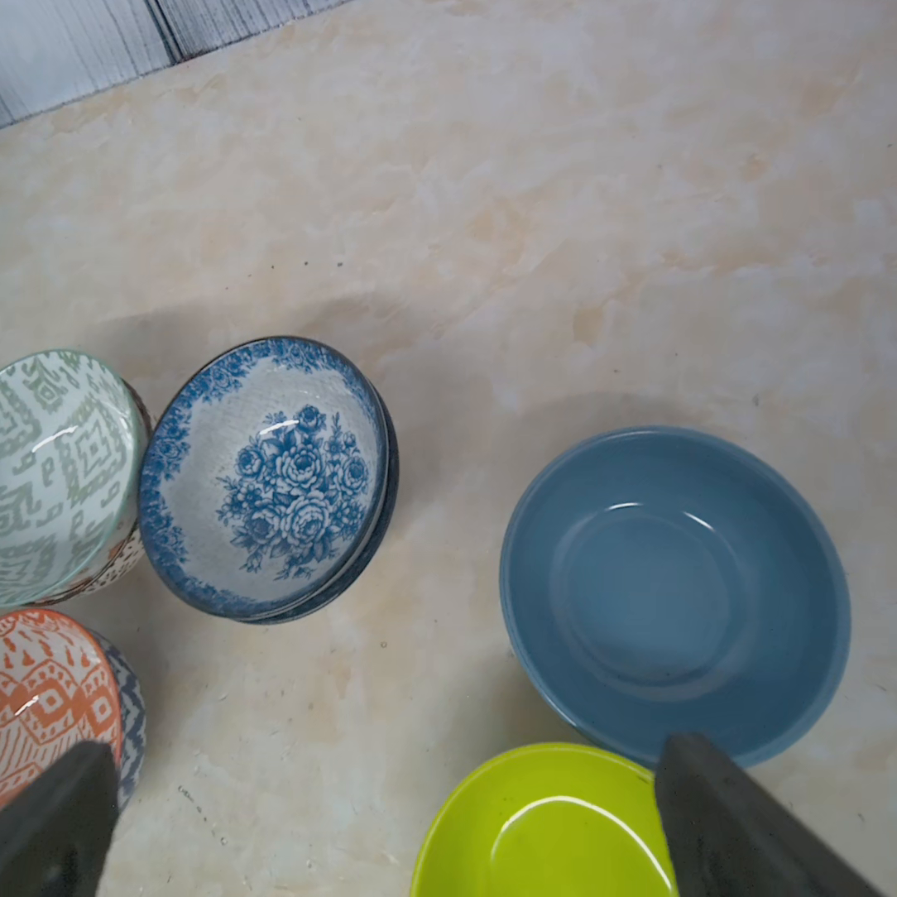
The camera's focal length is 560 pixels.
(1) Which way to the lime bowl at (537, 834) from the tool tip, left or right?
Solution: Right for the lime bowl at (537, 834).
(2) Which way to the plain blue bowl at (673, 591) from the tool tip, left or right?
Solution: Right for the plain blue bowl at (673, 591).
(3) In the wrist cam view, is the lime bowl at (537, 834) up or down from where the gripper points, and by how much?
Solution: Target offset 14.3 centimeters down.
(4) Estimate how much forward motion is left before the fingertips draw level with the plain blue bowl at (673, 591).
Solution: Around 11.7 centimeters forward.
